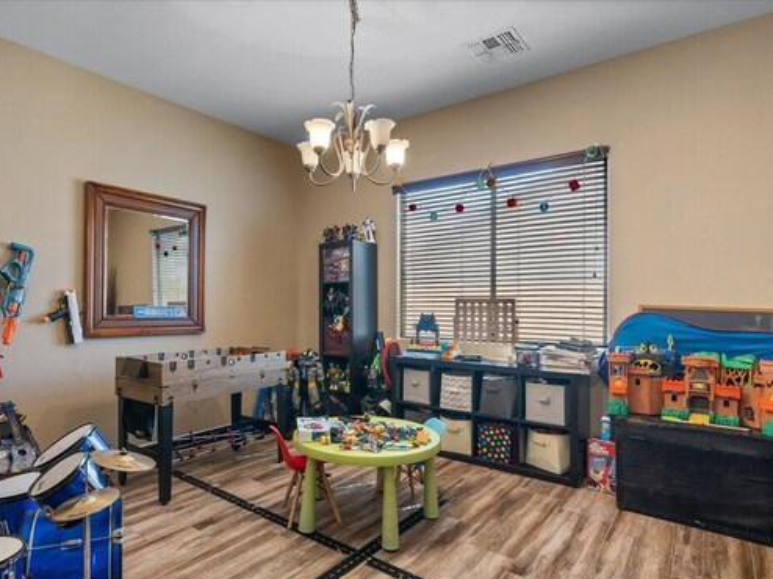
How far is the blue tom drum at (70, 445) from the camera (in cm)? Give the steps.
Endpoints: (33, 466), (109, 442)
Real size ≈ 33.0 cm
Apparent size = √((109 - 33)² + (466 - 442)²) = 80 px
Focal length ≈ 470 px
Depth = focal length · real size / apparent size = 470 · 33.0 / 80 = 193.9 cm
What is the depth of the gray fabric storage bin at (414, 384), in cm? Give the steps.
Endpoints: (416, 369), (416, 403)
Real size ≈ 31.3 cm
Apparent size = 403 - 369 = 34 px
Depth = focal length · real size / apparent size = 470 · 31.3 / 34 = 432.7 cm
